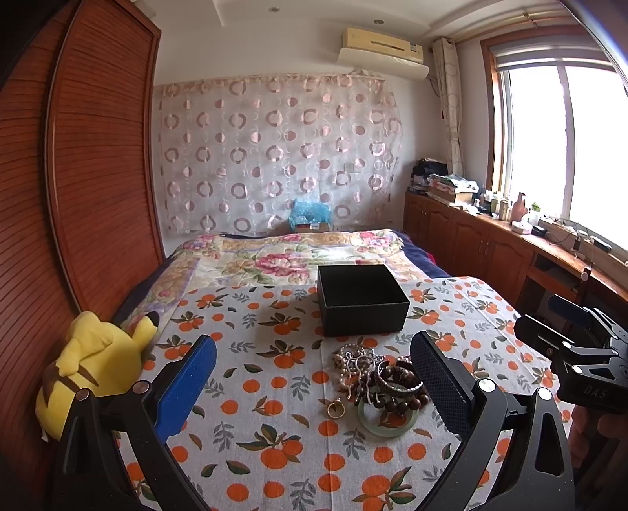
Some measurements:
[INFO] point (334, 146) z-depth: 197.9 cm
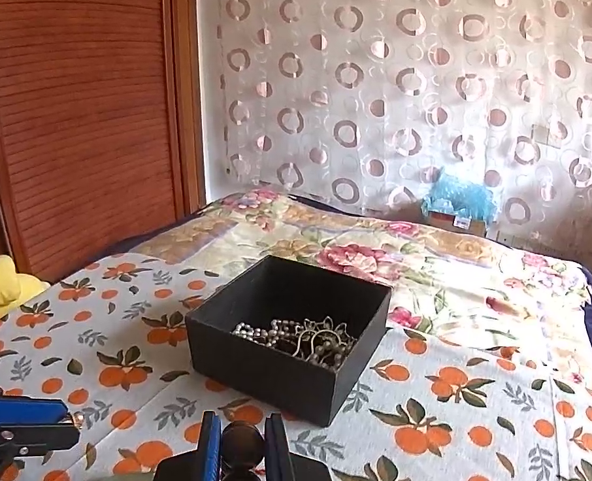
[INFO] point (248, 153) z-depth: 237.0 cm
